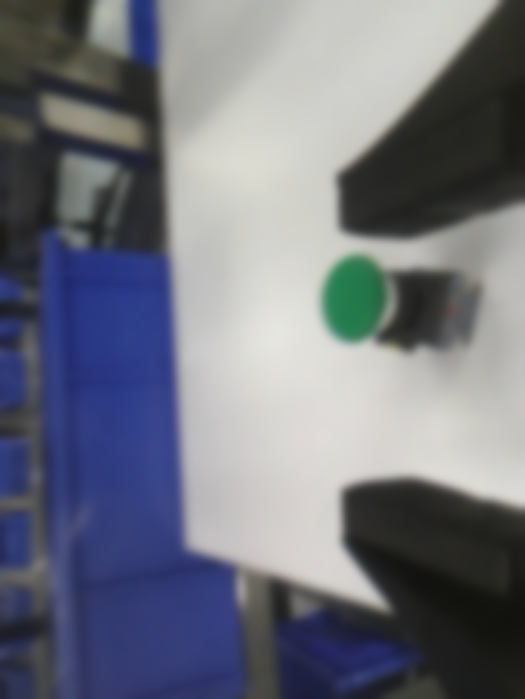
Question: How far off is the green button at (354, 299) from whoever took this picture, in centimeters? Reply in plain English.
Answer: Estimated at 21.9 centimetres.

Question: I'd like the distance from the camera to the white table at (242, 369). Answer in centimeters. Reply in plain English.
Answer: Close to 43.2 centimetres.

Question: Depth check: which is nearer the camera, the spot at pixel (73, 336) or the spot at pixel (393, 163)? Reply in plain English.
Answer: The closer one is the spot at pixel (393, 163).

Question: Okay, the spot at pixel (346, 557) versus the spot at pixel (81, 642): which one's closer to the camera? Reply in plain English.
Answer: The spot at pixel (346, 557) sits closer.

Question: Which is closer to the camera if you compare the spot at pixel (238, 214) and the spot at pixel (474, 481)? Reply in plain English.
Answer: The spot at pixel (474, 481) is in front.

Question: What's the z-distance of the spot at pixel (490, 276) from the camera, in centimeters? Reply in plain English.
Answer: 24.4 centimetres or so.

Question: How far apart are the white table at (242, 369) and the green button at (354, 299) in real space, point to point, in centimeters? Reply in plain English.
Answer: It's about 22.0 centimetres.

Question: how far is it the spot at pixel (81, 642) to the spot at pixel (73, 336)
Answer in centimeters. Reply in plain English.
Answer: Estimated: 27.1 centimetres.

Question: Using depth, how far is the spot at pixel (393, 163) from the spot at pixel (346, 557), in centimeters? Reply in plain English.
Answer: 28.6 centimetres

